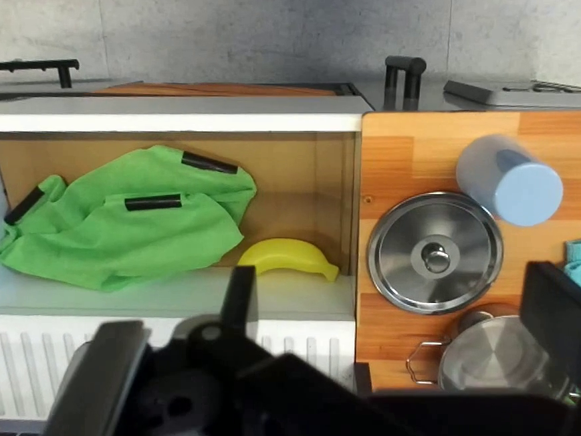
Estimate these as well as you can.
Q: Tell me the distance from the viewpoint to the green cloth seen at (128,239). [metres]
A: About 0.454 metres.
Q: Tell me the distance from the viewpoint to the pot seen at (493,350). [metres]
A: About 0.362 metres.
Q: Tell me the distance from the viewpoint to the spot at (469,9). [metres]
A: About 0.813 metres.
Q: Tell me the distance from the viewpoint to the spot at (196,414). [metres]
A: About 0.098 metres.
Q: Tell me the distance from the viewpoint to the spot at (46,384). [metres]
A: About 0.442 metres.
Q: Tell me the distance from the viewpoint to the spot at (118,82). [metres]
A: About 0.897 metres.
